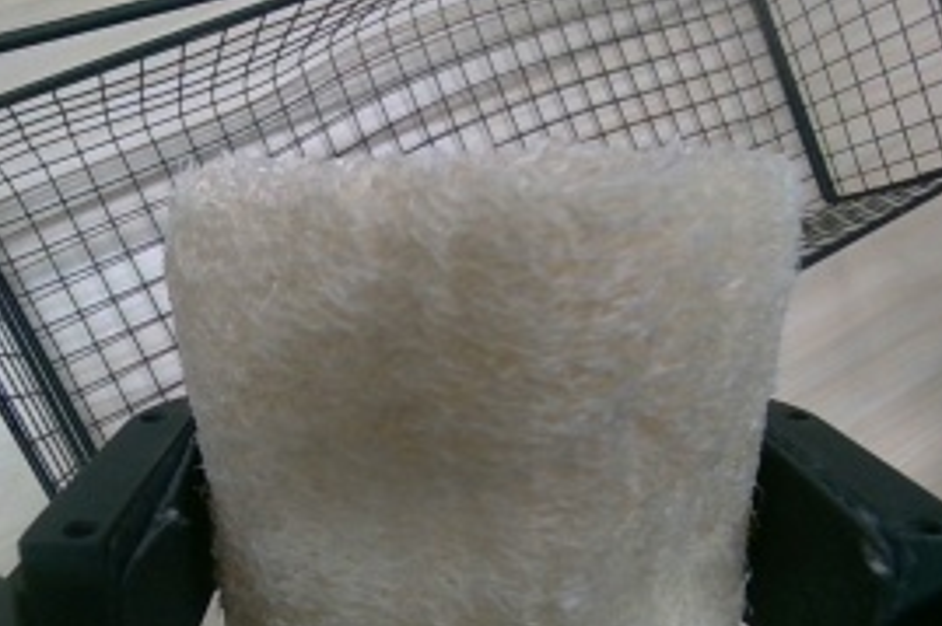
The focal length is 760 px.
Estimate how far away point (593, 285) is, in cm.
6.1
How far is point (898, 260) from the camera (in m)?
0.390
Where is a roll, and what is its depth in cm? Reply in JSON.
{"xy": [481, 484], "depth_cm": 6.8}
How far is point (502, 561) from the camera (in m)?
0.070
